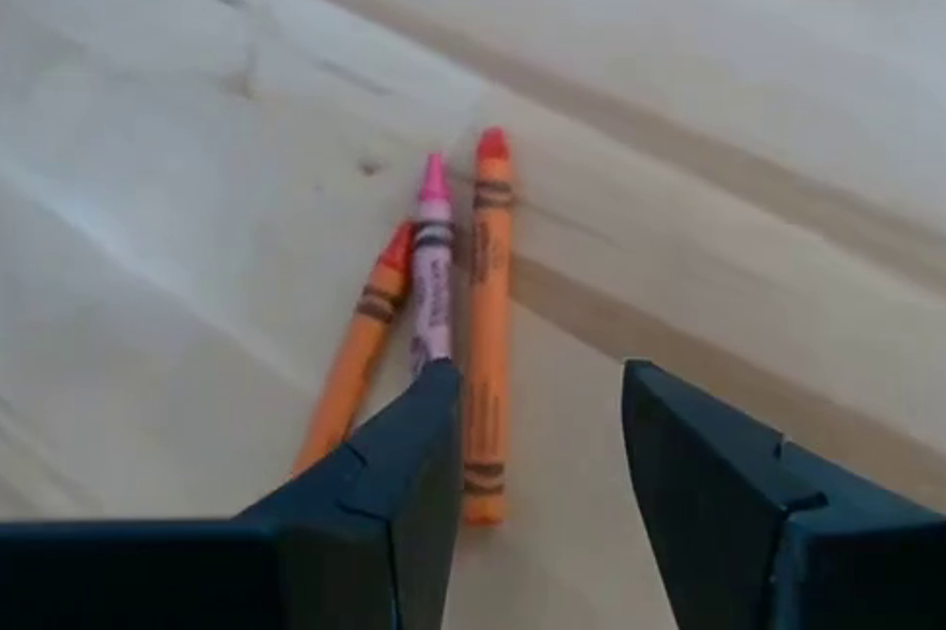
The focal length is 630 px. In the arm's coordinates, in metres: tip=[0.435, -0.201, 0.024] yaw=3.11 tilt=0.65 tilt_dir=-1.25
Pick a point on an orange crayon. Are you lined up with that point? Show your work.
Orange crayon: at (486, 428)
Spot straight below the gripper: (575, 397)
Gap right in the picture ≈ -0.018 m
Gap up in the picture ≈ -0.007 m
Picture right, in the arm's axes = (cos(yaw), sin(yaw)) = (cos(3.11), sin(3.11)) = (-1.000, 0.032)
Picture up, in the arm's axes = (-sin(yaw), cos(yaw)) = (-0.032, -1.000)
Move = gap right × picture right + gap up × picture up = -0.018 × (-1.000, 0.032) + (-0.007) × (-0.032, -1.000) = (0.018, 0.006) m
Goal = tip + move = (0.435, -0.201) + (0.018, 0.006) = (0.453, -0.195) m
Distance to move = √(0.018² + 0.006²) = 0.019 m
Lined up (within 0.02 m)? 0.019 < 0.02, so yes
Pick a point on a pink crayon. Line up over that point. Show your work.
Pink crayon: at (433, 217)
Spot straight below the gripper: (575, 397)
Gap right in the picture ≈ -0.030 m
Gap up in the picture ≈ 0.041 m
Picture right, in the arm's axes = (cos(yaw), sin(yaw)) = (cos(3.11), sin(3.11)) = (-1.000, 0.032)
Picture up, in the arm's axes = (-sin(yaw), cos(yaw)) = (-0.032, -1.000)
Move = gap right × picture right + gap up × picture up = -0.030 × (-1.000, 0.032) + 0.041 × (-0.032, -1.000) = (0.029, -0.042) m
Goal = tip + move = (0.435, -0.201) + (0.029, -0.042) = (0.464, -0.243) m
Distance to move = √(0.029² + (-0.042)²) = 0.051 m
Lined up to begin with (within 0.02 m)? 0.051 ≥ 0.02, so no
